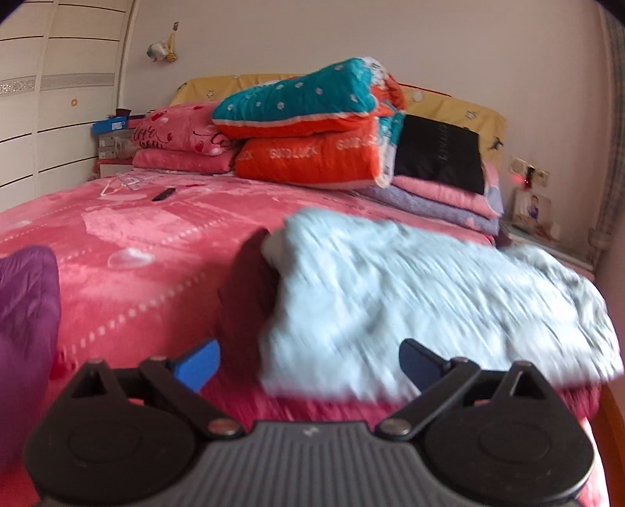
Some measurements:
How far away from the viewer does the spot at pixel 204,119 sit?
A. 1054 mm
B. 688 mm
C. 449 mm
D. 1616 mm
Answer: A
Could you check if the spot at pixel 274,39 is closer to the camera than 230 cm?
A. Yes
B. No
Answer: A
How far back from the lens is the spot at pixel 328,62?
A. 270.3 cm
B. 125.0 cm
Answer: B
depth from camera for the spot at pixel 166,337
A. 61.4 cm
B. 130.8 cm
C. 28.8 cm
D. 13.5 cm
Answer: C
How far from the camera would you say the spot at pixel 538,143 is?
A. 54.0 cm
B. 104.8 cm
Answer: B
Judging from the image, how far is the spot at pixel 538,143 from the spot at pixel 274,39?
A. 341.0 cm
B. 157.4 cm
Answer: B
